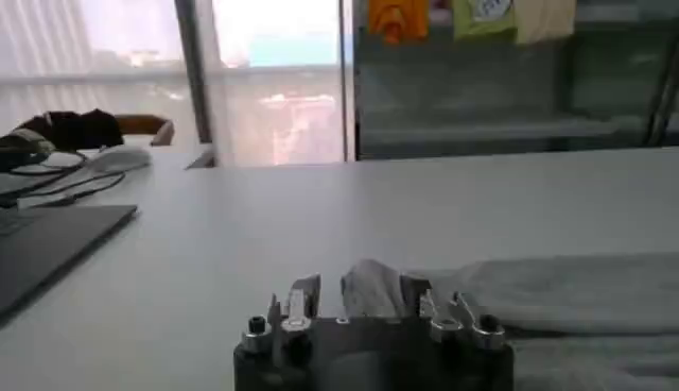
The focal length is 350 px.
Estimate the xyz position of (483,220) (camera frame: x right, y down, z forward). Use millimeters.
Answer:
(164, 24, 403)

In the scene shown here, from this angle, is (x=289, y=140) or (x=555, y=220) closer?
(x=555, y=220)

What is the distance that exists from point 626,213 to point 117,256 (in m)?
0.565

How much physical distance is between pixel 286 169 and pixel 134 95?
148.0 centimetres

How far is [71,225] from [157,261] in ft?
0.450

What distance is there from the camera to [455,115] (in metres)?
1.393

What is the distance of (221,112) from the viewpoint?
1723mm

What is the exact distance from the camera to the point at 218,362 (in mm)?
221

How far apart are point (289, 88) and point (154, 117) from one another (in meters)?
0.622

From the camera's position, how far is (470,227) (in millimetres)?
385

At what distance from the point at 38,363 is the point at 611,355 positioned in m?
0.353

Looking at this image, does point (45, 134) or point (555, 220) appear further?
point (45, 134)

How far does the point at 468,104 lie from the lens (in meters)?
1.525

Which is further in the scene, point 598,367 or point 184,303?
point 184,303

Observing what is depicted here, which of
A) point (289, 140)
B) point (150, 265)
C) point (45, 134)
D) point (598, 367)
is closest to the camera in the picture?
point (598, 367)

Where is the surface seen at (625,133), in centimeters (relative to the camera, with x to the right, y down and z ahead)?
(97.7, -22.8, 119.1)

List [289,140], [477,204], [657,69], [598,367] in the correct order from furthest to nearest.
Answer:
[289,140]
[657,69]
[477,204]
[598,367]

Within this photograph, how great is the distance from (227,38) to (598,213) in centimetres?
164.2

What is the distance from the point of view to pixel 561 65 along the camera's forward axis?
1.463m

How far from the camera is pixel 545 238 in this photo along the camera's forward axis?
0.359 meters

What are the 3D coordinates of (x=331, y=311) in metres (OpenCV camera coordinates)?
(-0.007, 0.085, 0.265)

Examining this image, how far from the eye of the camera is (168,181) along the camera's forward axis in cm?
56.9

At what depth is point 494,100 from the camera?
152.5 centimetres
